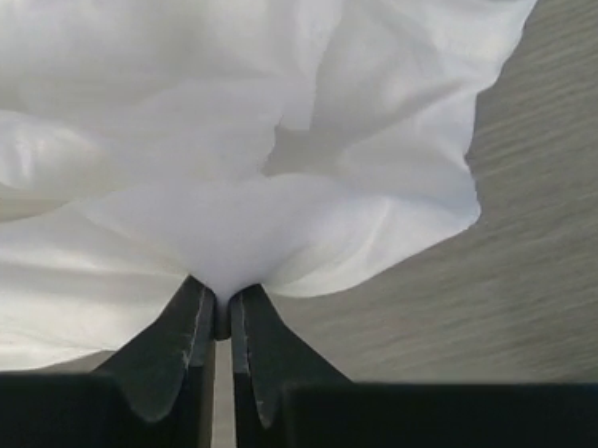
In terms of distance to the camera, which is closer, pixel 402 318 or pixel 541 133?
pixel 541 133

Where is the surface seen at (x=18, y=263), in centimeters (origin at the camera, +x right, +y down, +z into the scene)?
(-7.7, 1.1, 16.3)

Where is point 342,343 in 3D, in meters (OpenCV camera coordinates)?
(0.019, 0.054, 0.287)

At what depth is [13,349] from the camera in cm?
17.5

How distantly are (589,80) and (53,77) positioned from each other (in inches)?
7.65

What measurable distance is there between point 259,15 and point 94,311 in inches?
4.59

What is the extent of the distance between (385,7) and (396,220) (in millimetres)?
89

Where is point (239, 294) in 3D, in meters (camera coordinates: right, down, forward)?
(-0.013, 0.015, 0.132)

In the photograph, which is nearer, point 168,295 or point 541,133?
point 168,295

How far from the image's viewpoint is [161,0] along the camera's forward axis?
216mm

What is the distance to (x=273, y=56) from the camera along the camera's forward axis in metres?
0.216

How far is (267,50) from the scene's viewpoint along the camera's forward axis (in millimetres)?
216

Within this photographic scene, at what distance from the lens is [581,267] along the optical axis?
10.50 inches

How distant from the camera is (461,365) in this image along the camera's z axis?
291 mm

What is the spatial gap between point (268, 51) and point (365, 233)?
9.5cm

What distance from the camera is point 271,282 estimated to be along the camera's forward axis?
0.144 m

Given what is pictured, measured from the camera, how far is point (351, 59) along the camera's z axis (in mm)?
211

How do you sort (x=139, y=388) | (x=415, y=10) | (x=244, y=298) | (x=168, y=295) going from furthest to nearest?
1. (x=415, y=10)
2. (x=168, y=295)
3. (x=244, y=298)
4. (x=139, y=388)

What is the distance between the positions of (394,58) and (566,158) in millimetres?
85

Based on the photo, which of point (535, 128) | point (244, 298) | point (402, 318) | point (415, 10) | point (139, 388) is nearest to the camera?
point (139, 388)

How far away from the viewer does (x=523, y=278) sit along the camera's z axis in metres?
0.270

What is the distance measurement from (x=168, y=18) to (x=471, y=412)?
20.8cm

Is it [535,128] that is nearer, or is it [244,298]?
[244,298]
